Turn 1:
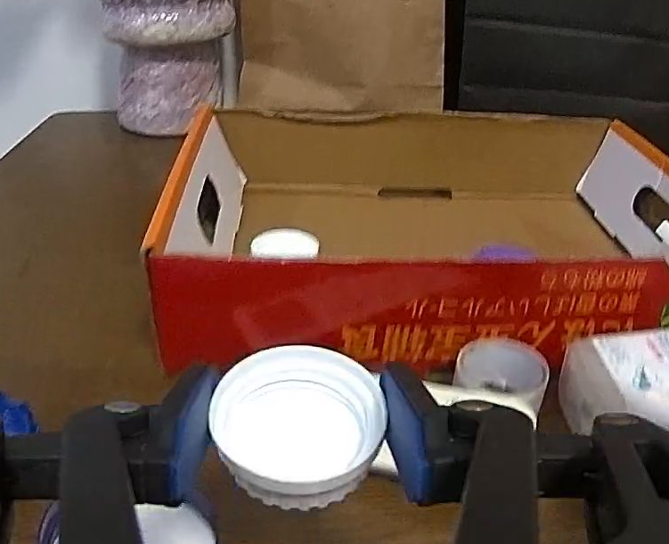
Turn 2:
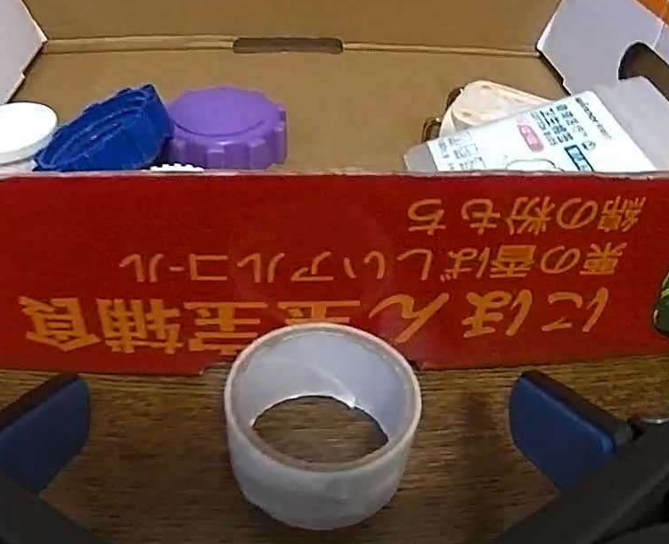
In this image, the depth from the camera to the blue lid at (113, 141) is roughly 209 mm.
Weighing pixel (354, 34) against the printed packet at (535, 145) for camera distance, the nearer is the printed packet at (535, 145).
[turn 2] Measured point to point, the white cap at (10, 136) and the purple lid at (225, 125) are 86 mm apart.
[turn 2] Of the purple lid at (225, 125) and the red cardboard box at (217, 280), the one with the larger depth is the purple lid.
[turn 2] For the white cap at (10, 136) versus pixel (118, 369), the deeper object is the white cap at (10, 136).
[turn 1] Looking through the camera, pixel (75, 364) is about 323 mm away.
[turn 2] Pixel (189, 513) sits 148 mm from the camera.
